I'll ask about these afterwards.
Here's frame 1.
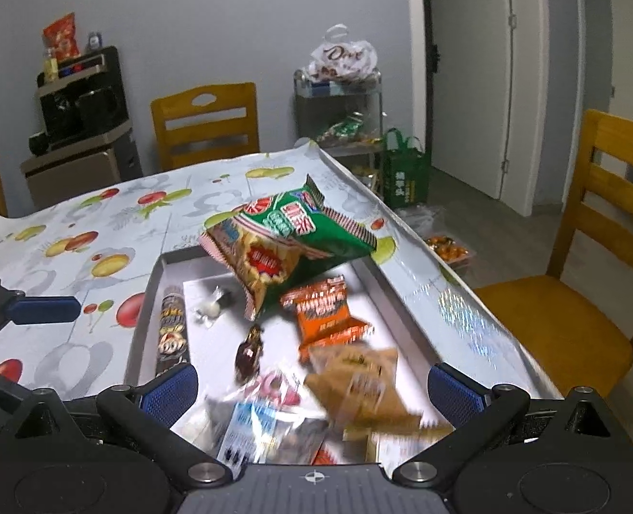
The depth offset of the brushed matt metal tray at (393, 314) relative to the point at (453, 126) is -2.21 meters.
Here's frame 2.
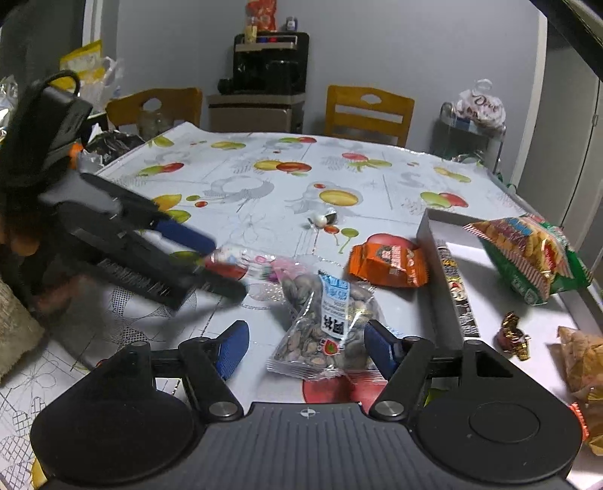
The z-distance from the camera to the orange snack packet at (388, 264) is 0.22 meters.
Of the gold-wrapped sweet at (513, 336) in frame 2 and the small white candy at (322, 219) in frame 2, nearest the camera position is the gold-wrapped sweet.
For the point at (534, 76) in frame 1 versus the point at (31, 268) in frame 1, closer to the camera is the point at (31, 268) in frame 1.
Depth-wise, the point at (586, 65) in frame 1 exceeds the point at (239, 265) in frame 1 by 1.39 meters.
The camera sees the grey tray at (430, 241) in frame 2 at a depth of 0.24 meters.
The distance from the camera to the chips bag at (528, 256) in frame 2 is 0.19 meters.
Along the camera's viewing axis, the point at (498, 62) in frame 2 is 0.97 meters out.
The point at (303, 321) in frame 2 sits 0.15 meters from the camera.
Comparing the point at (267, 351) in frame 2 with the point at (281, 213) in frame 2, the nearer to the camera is the point at (267, 351) in frame 2.
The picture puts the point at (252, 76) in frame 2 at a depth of 1.21 meters.
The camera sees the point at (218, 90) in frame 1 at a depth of 1.25 meters.
